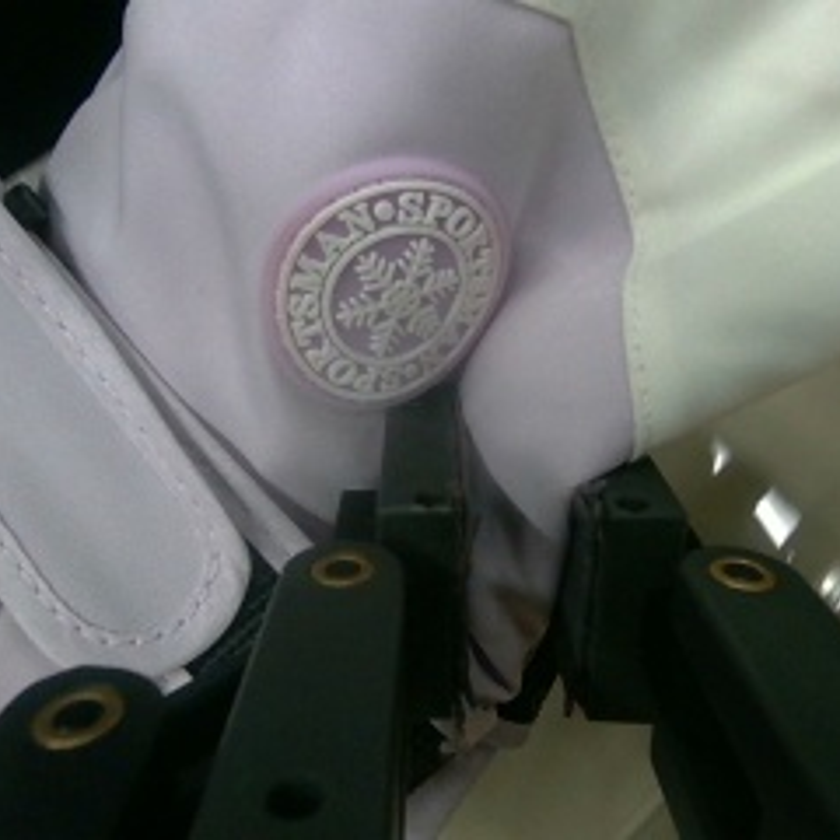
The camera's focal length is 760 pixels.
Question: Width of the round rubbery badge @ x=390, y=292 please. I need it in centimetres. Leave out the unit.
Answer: 2.4

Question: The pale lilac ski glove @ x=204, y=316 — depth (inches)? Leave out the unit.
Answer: 3.1

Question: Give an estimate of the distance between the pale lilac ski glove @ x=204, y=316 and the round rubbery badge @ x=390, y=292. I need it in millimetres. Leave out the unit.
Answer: 19

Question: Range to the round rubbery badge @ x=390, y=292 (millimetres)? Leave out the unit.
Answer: 78

